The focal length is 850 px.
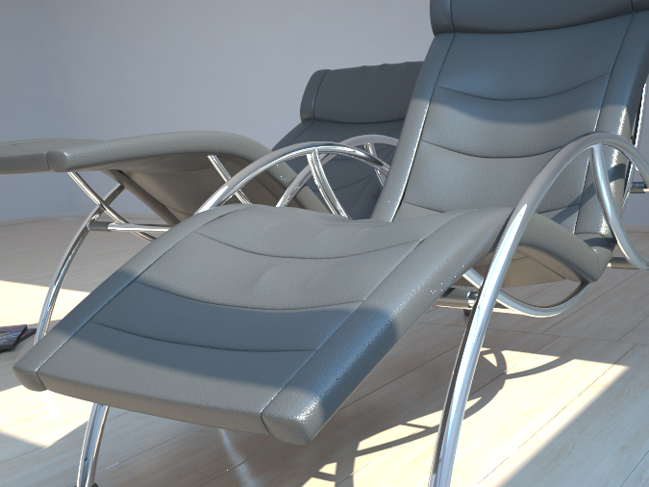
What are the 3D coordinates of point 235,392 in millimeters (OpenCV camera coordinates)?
(-125, 208, 1211)

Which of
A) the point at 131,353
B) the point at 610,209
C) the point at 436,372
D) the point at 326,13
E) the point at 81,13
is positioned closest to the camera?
the point at 131,353

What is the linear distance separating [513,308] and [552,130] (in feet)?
2.68

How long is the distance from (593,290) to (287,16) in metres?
3.46

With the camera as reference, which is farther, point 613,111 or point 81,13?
point 81,13

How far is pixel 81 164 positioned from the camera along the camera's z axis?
6.57ft

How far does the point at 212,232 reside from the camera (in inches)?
68.0

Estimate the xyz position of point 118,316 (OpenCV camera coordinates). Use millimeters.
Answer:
(-357, 126, 1511)

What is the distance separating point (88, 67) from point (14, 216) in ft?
4.57

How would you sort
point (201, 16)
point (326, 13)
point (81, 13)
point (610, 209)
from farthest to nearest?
point (81, 13)
point (201, 16)
point (326, 13)
point (610, 209)

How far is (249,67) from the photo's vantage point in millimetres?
6268

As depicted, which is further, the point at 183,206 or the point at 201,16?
the point at 201,16

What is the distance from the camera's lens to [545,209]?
2.15 m

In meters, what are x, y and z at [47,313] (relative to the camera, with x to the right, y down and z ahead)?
(-0.87, 0.22, 2.75)

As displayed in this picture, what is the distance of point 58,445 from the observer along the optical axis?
206cm

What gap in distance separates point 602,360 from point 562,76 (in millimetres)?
816

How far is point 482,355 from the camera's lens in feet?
8.35

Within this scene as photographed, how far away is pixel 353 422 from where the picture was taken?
2.06 m

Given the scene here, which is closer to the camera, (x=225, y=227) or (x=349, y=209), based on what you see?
(x=225, y=227)

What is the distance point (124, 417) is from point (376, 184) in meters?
1.25

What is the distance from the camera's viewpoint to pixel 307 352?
4.05 feet

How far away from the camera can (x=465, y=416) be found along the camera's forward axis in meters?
2.05

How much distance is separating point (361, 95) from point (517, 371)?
1.61m
